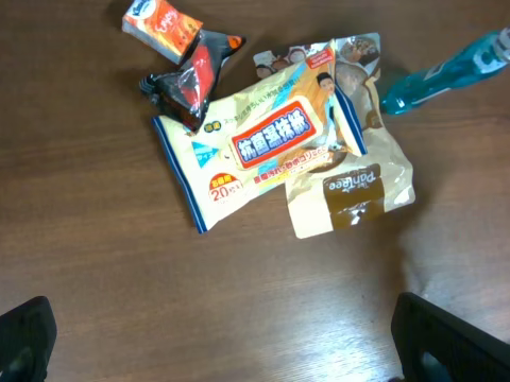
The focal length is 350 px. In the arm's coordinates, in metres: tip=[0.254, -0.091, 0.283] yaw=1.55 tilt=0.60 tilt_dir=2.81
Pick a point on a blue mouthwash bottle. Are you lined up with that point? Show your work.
Blue mouthwash bottle: pixel (505, 47)
Spot straight below the gripper: (169, 251)
Offset right in the image ≈ 0.287 m
Offset up in the image ≈ 0.192 m
Image right, in the arm's axes = (cos(yaw), sin(yaw)) = (cos(1.55), sin(1.55)) = (0.021, 1.000)
Image up, in the arm's axes = (-sin(yaw), cos(yaw)) = (-1.000, 0.021)
Move = offset right · image right + offset up · image up = 0.287 · (0.021, 1.000) + 0.192 · (-1.000, 0.021) = (-0.186, 0.291) m
New position = tip + move = (0.254, -0.091) + (-0.186, 0.291) = (0.068, 0.200) m
Length of the move = √((-0.186)² + 0.291²) = 0.345 m
Lined up (within 0.02 m)? 0.345 ≥ 0.02, so no
